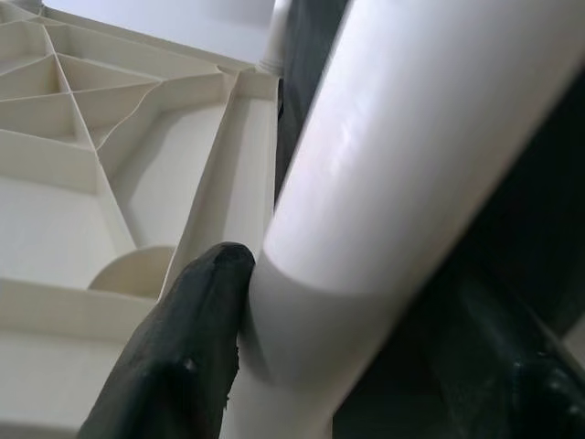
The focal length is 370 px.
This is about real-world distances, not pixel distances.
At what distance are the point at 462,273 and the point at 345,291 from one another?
2.2cm

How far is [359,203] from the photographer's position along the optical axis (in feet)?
0.204

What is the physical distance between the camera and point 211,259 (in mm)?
78

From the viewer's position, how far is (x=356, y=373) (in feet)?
0.284

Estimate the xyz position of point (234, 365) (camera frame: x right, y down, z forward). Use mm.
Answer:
(-12, 30, 74)

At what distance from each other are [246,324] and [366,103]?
0.052 m

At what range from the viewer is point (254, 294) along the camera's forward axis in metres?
0.079

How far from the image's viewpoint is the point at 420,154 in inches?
2.30

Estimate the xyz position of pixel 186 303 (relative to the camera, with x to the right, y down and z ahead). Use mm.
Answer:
(-19, 16, 65)

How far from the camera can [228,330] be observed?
0.224 feet

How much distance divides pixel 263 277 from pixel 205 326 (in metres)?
0.018

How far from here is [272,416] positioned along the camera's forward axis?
0.086 meters

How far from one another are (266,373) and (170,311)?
29mm

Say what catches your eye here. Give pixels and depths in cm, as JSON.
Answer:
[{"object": "leg", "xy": [402, 184], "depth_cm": 6.0}]

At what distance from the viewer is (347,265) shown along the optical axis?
66 mm
